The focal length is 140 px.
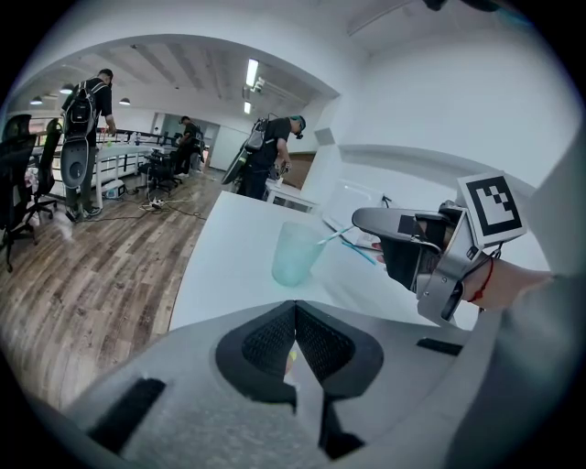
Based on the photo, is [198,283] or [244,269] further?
[244,269]

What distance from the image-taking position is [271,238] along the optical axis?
0.37 metres

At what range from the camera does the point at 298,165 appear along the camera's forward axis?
2.70 meters

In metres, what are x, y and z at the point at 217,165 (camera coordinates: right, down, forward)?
(-2.783, -2.563, 4.429)

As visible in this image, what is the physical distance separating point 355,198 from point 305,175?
79.76 inches

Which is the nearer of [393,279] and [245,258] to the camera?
[245,258]

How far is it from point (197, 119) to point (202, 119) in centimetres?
23.2

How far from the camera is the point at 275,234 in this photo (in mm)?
400

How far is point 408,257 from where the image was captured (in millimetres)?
138

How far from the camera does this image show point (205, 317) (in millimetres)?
131

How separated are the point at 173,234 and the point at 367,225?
5.671 feet

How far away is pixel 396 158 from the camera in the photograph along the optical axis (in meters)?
0.95

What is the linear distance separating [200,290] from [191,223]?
1799 millimetres

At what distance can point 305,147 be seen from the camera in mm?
2277

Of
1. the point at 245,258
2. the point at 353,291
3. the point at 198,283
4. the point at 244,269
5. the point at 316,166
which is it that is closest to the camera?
the point at 198,283

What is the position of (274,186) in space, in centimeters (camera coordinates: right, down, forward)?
(-19.3, -50.1, 138.3)

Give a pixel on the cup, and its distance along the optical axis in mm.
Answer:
(297, 254), 202 mm

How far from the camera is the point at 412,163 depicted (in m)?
0.82
